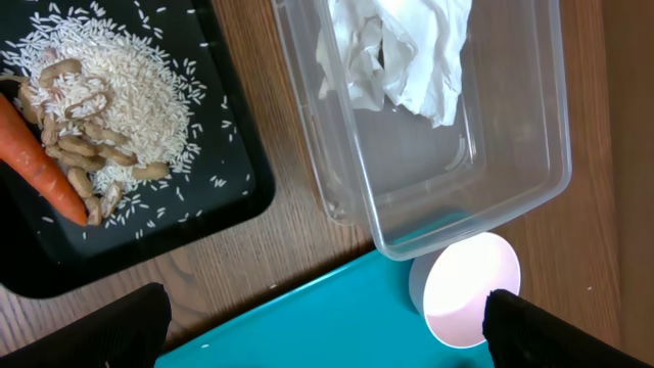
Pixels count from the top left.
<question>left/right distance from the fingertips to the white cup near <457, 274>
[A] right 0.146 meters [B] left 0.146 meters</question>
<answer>A</answer>
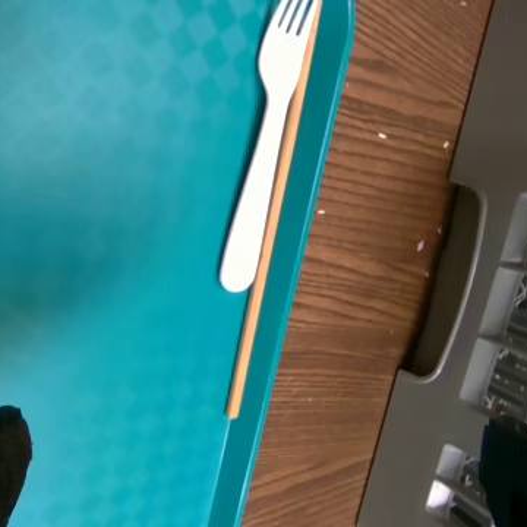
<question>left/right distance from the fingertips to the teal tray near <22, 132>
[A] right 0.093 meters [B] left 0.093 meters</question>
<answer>B</answer>
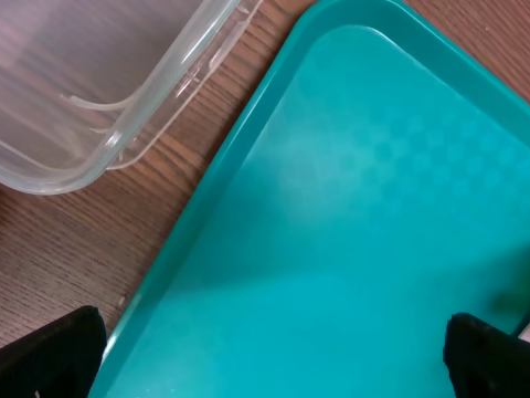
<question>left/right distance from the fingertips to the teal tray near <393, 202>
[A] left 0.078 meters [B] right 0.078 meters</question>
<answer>B</answer>
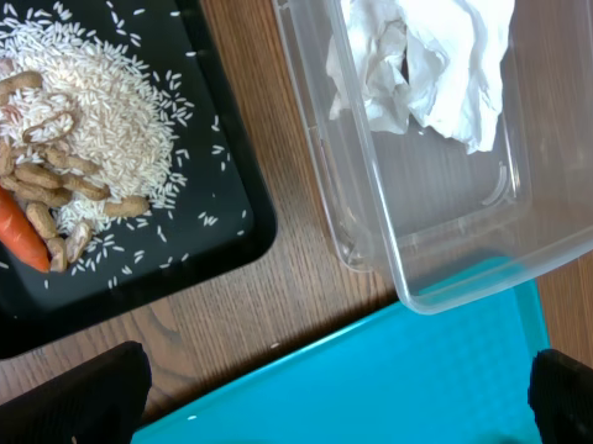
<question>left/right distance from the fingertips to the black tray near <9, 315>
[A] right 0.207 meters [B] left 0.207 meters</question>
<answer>B</answer>
